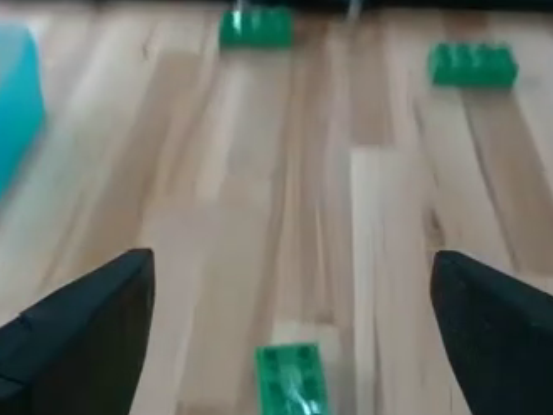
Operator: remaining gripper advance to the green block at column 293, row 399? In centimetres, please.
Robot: 10 cm
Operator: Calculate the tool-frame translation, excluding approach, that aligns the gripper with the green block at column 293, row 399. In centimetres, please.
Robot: 1 cm to the right / 12 cm down
